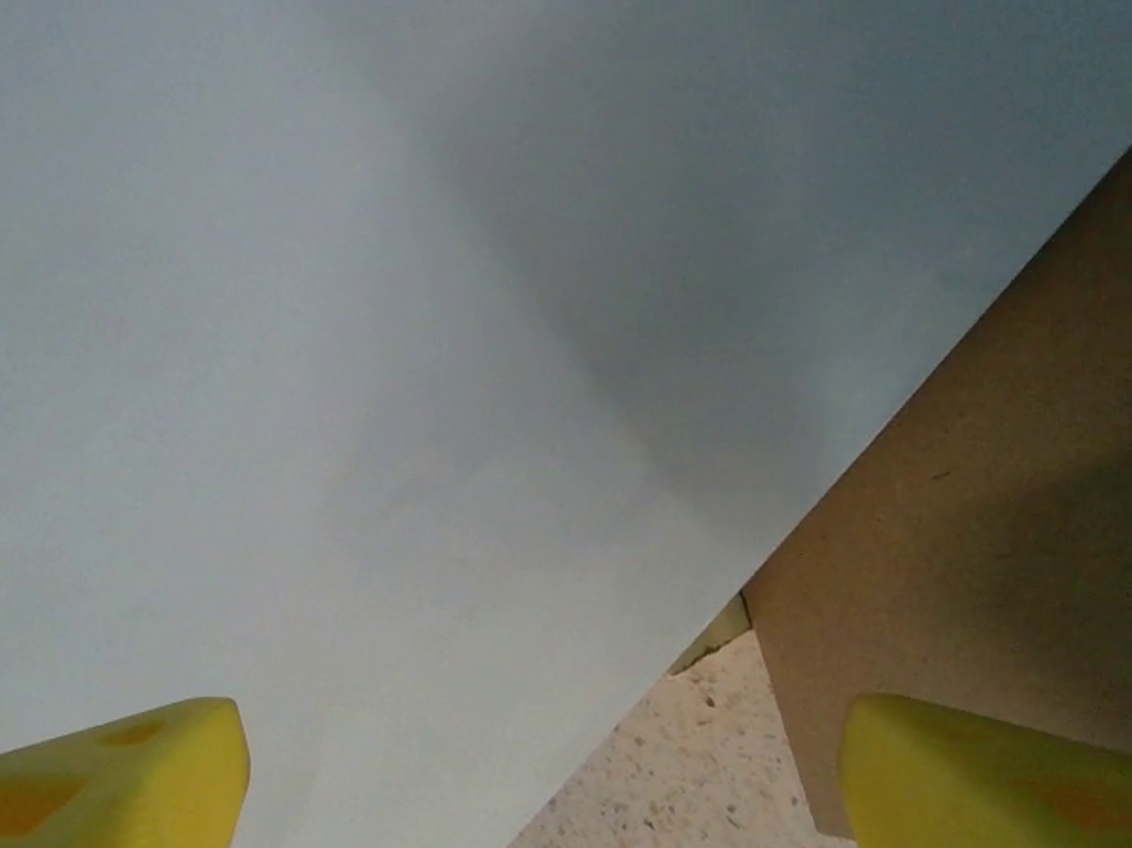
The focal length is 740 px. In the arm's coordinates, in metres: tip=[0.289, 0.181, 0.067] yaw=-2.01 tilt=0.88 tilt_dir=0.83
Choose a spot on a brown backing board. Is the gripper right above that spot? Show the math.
Brown backing board: pixel (957, 575)
Where the gripper would land: (773, 614)
Error right in the image ≈ 0.027 m
Error up in the image ≈ 0.015 m
Image right, in the arm's axes = (cos(yaw), sin(yaw)) = (cos(-2.01), sin(-2.01)) = (-0.425, -0.905)
Image up, in the arm's axes = (-sin(yaw), cos(yaw)) = (0.905, -0.425)
Move = error right × image right + error up × image up = 0.027 × (-0.425, -0.905) + 0.015 × (0.905, -0.425) = (0.002, -0.031) m
Target = tip + move = (0.289, 0.181) + (0.002, -0.031) = (0.291, 0.150) m
Distance to move = √(0.002² + (-0.031)²) = 0.031 m
Lined up (within 0.02 m)? 0.031 ≥ 0.02, so no
